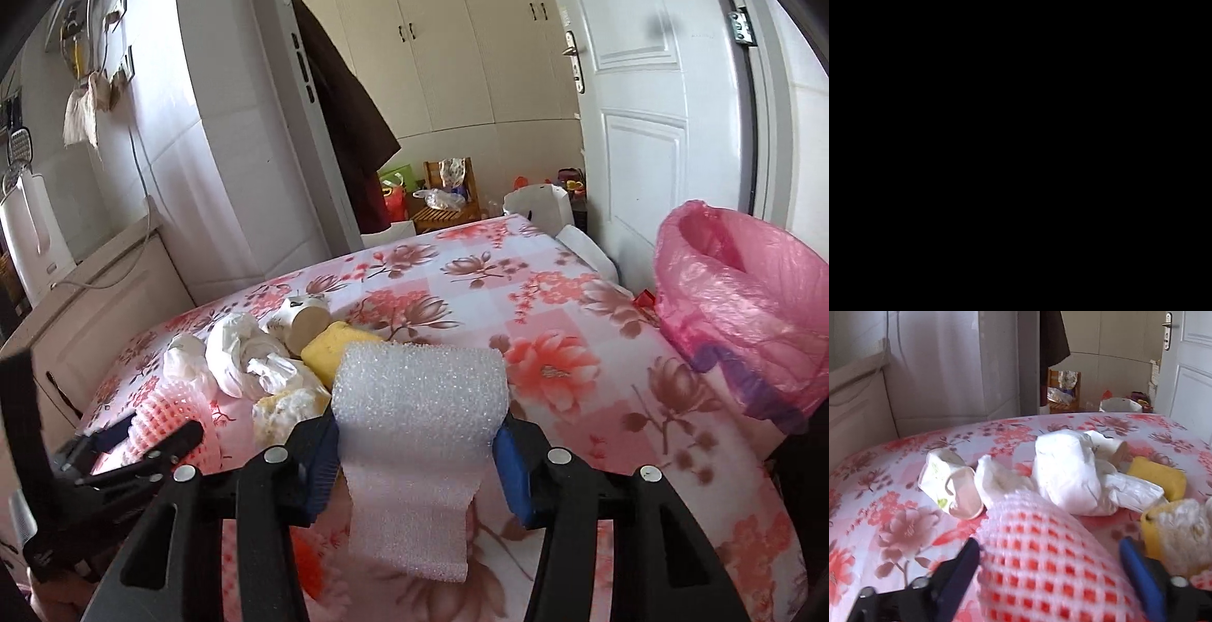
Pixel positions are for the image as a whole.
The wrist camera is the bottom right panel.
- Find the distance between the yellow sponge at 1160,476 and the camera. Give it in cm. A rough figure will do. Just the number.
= 18
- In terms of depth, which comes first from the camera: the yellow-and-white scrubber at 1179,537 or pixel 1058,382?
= yellow-and-white scrubber at 1179,537
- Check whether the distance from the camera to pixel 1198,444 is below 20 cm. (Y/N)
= N.
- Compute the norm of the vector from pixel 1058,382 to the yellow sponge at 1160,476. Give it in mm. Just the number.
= 1685
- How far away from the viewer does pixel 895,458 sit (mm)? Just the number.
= 330
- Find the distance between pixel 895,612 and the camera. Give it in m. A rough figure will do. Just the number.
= 0.06
